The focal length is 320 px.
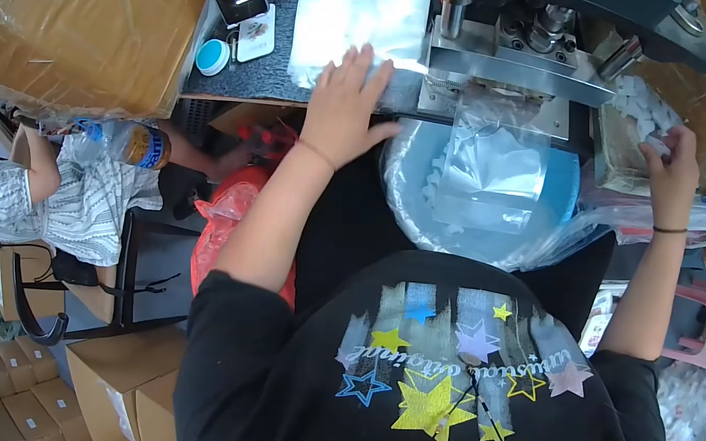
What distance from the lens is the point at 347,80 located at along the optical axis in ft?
1.269

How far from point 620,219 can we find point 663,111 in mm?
187

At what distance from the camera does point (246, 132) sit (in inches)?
34.35

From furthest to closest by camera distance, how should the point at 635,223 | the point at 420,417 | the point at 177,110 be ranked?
the point at 177,110
the point at 635,223
the point at 420,417

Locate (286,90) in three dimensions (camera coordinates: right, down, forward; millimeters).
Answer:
(-102, -187, 431)

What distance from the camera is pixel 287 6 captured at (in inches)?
17.18

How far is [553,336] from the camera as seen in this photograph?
305mm

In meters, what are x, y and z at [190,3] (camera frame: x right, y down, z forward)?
(-0.283, -0.336, 0.377)

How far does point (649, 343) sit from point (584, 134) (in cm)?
32.8

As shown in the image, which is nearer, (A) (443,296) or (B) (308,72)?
(A) (443,296)

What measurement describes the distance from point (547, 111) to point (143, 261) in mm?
1535

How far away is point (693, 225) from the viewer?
27.0 centimetres

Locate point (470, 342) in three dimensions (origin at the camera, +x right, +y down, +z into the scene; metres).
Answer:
(0.129, 0.144, 0.330)

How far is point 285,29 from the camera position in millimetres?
435

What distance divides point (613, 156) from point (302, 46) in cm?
48.7

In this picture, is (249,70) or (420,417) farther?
(249,70)

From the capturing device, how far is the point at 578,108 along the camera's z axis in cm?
36.4

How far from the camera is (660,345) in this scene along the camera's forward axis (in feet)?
0.807

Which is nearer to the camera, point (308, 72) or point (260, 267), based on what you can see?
point (260, 267)

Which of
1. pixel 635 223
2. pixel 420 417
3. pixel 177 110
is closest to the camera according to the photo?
pixel 420 417

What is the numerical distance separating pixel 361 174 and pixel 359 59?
14.12 inches

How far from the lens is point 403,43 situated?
0.404 metres

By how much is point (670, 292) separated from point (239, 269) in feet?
1.807
